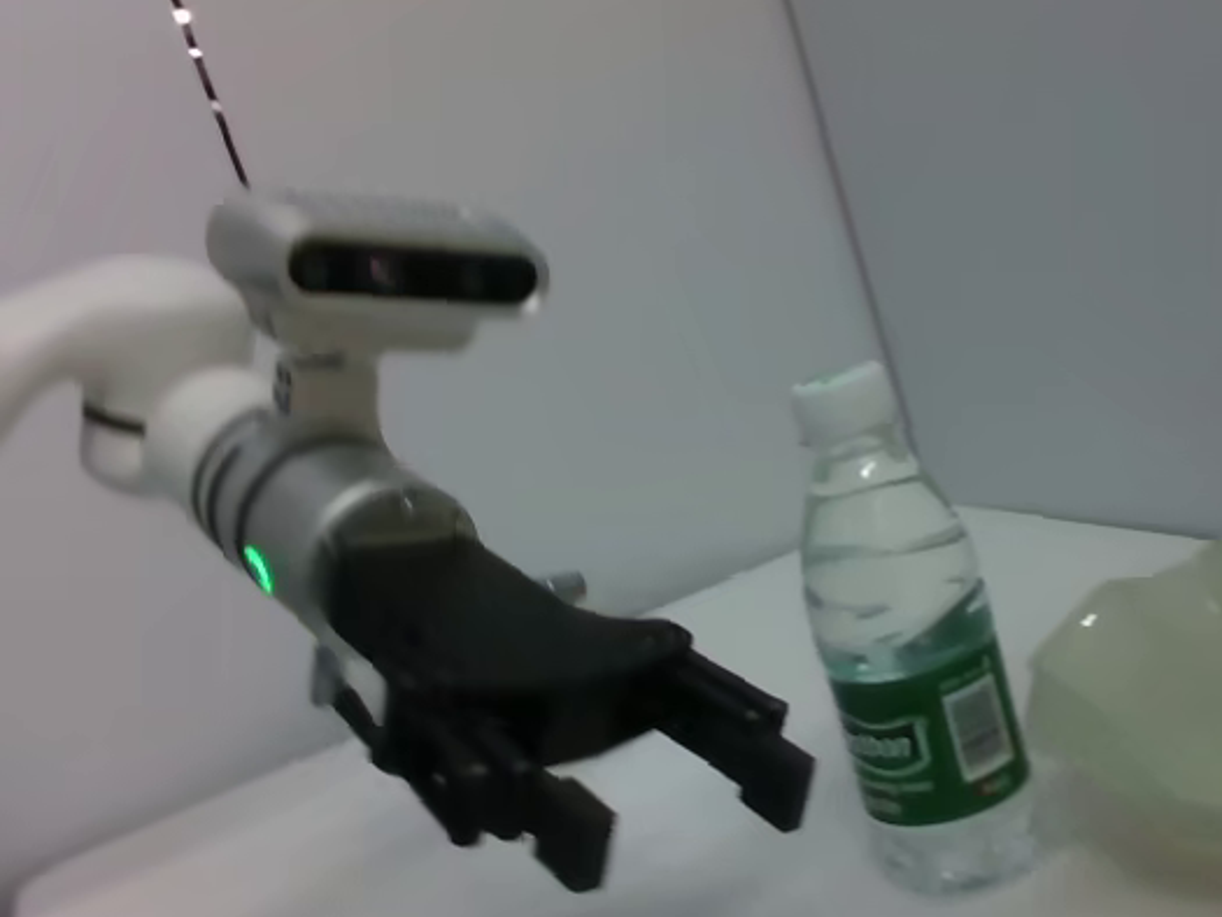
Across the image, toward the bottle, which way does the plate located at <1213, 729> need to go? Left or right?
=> left
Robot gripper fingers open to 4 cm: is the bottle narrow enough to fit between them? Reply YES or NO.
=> NO
